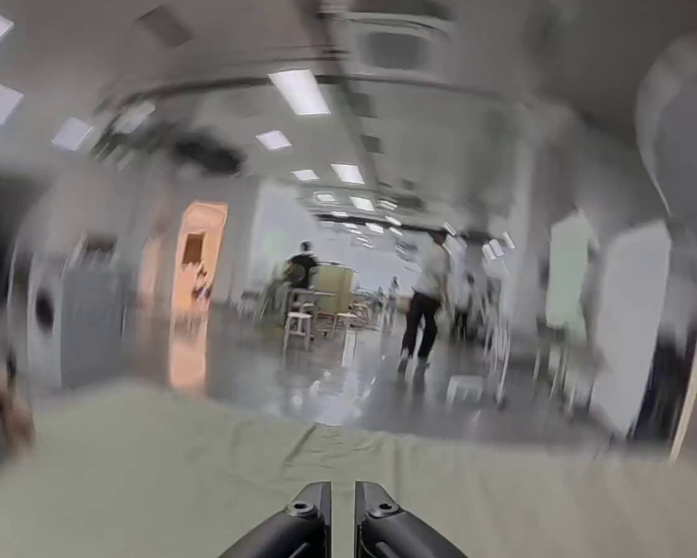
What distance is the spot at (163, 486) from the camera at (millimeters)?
504

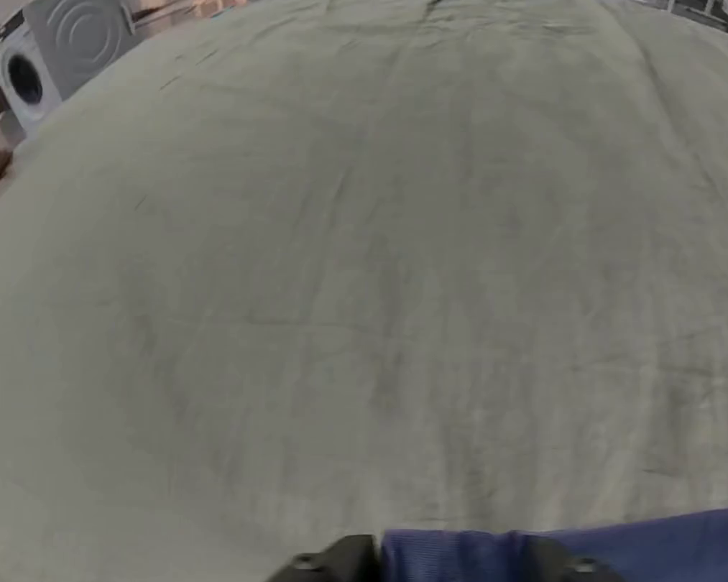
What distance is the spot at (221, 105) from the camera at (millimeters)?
297

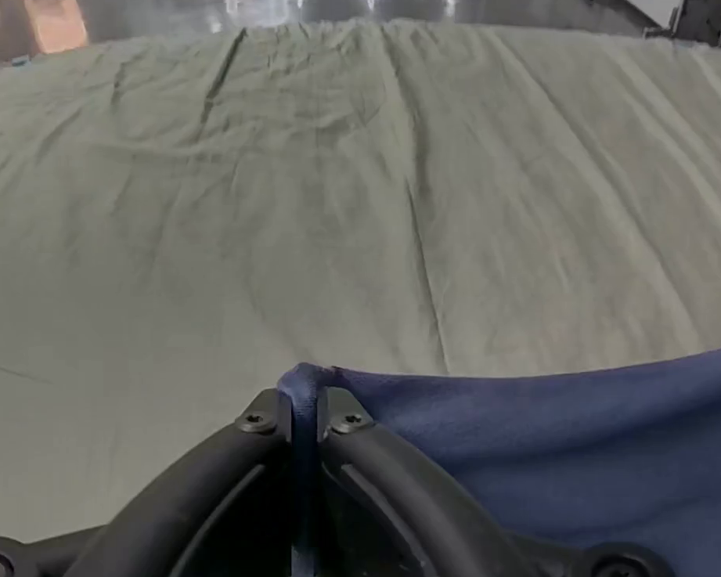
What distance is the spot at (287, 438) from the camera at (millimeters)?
92

